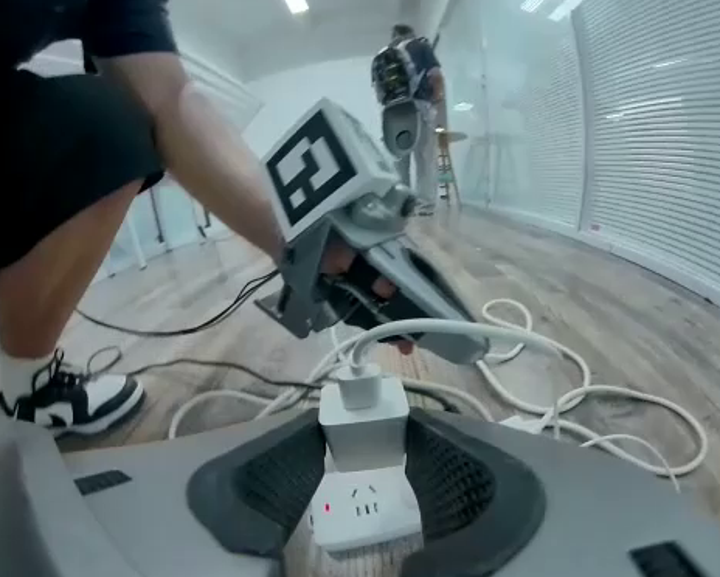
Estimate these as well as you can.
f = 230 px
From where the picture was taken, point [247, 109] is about three hundred three centimetres away.
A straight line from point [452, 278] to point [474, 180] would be two hundred seven centimetres long.
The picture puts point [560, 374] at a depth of twenty-four centimetres.
